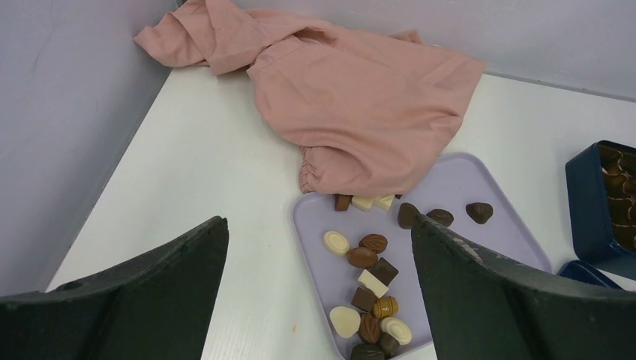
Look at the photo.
Q: Is the point at (313, 21) nearer to the point the photo was taken from than the point at (425, 42)? (Y/N)
A: Y
Q: Depth-wise, which is further back, the point at (532, 187) or the point at (88, 214)?
A: The point at (532, 187)
Q: How distant is the point at (425, 42) from the point at (94, 79)?
A: 21.6 inches
Q: From this vantage point, how far off is the point at (481, 234)?
A: 17.5 inches
Q: What's the distance to the point at (94, 79) from the camera position?
A: 16.7 inches
Q: For this image, determine the depth of the point at (380, 316).
A: 14.4 inches
Q: Tell me the distance between the point at (313, 21) and the point at (380, 316).
A: 18.0 inches
